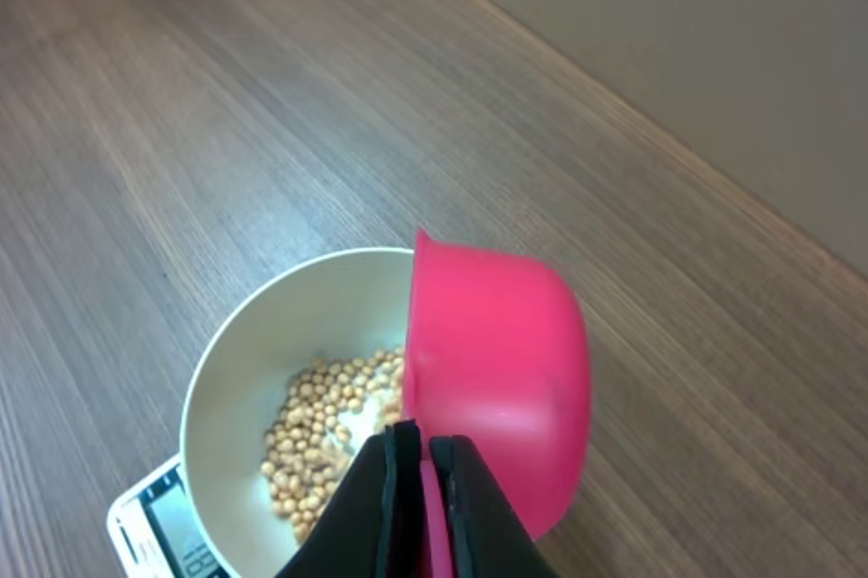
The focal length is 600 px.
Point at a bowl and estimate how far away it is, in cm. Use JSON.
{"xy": [327, 311], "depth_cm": 32.3}
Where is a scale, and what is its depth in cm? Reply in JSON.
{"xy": [153, 525], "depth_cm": 31.5}
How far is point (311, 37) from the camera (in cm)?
55.7
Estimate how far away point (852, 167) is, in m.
0.378
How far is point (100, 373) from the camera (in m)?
0.380
